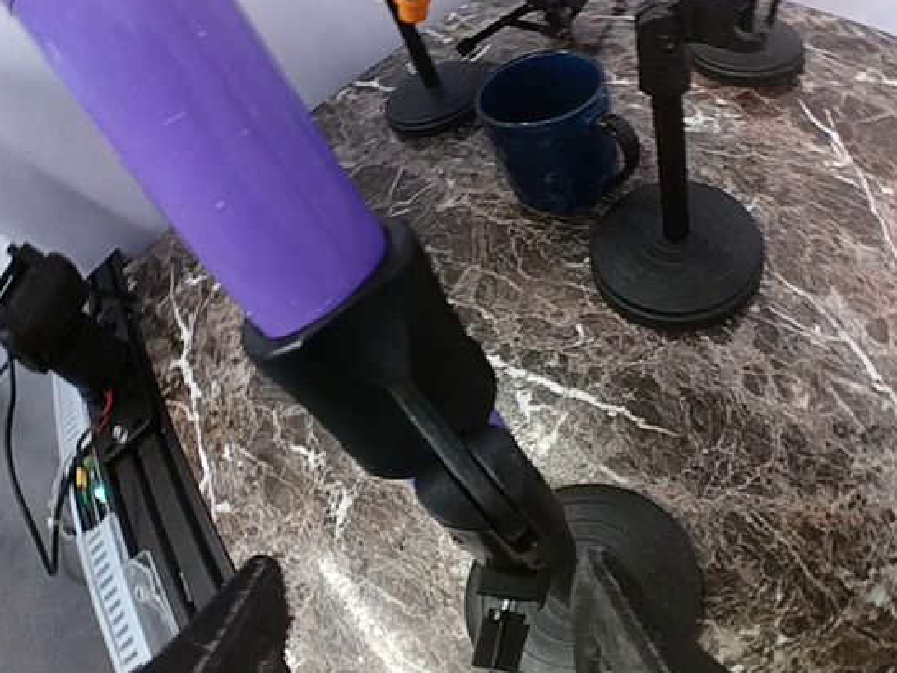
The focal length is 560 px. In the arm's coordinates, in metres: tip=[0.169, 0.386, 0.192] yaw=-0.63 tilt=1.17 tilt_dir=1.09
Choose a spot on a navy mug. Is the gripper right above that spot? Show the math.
Navy mug: at (560, 140)
Going straight down, the gripper lands at: (483, 608)
Error right in the picture ≈ 0.046 m
Error up in the picture ≈ 0.264 m
Picture right, in the arm's axes = (cos(yaw), sin(yaw)) = (cos(-0.63), sin(-0.63)) = (0.808, -0.589)
Picture up, in the arm's axes = (-sin(yaw), cos(yaw)) = (0.589, 0.808)
Move = error right × picture right + error up × picture up = 0.046 × (0.808, -0.589) + 0.264 × (0.589, 0.808) = (0.193, 0.186) m
Goal = tip + move = (0.169, 0.386) + (0.193, 0.186) = (0.362, 0.572) m
Length of the move = √(0.193² + 0.186²) = 0.268 m
Lined up (within 0.02 m)? 0.268 ≥ 0.02, so no
